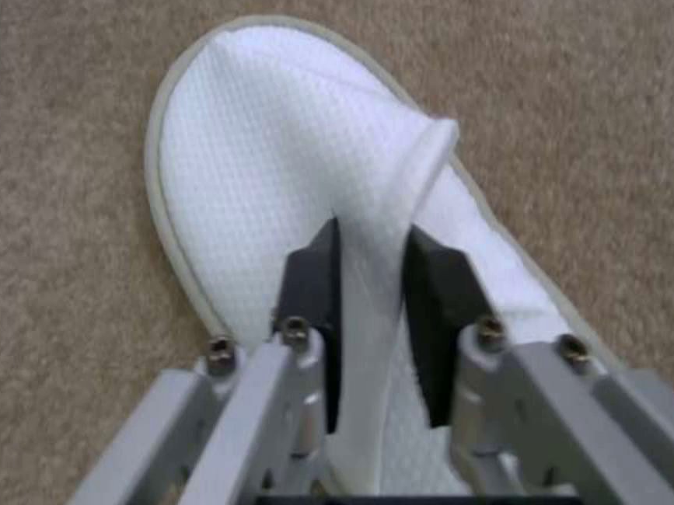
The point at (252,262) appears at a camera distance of 5.9 in.
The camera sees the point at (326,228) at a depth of 4.9 in.
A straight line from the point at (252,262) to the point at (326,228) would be 1.6 in long.
